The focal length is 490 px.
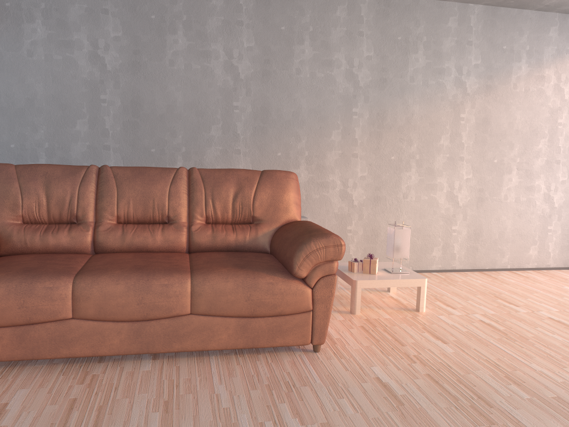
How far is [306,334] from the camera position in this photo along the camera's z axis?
2.63 meters

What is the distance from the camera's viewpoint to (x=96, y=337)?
94.7 inches

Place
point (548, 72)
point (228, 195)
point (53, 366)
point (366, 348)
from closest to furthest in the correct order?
point (53, 366)
point (366, 348)
point (228, 195)
point (548, 72)

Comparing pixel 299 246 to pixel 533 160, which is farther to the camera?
pixel 533 160

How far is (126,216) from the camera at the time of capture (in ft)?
9.98

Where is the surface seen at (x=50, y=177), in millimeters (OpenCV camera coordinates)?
(-1421, -221, 2997)

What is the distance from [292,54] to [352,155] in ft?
3.32

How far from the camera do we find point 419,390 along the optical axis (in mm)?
2283

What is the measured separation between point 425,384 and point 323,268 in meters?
0.75

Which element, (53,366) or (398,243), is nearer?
(53,366)

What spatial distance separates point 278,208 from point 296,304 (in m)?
0.84

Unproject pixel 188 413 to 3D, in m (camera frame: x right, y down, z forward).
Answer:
(-0.39, 0.82, 2.02)

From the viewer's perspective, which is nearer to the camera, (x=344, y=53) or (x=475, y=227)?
(x=344, y=53)

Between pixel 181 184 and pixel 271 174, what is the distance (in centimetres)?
60

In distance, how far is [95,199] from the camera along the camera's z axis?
3029 mm

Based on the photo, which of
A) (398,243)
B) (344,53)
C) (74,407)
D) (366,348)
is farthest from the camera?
(344,53)

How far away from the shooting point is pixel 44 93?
12.5ft

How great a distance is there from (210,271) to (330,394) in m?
0.86

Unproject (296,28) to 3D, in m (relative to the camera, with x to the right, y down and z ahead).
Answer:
(0.10, -1.56, 4.15)

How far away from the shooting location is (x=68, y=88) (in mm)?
3841

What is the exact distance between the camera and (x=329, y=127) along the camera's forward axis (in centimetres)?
431

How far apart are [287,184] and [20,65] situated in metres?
2.27

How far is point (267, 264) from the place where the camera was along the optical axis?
9.08ft
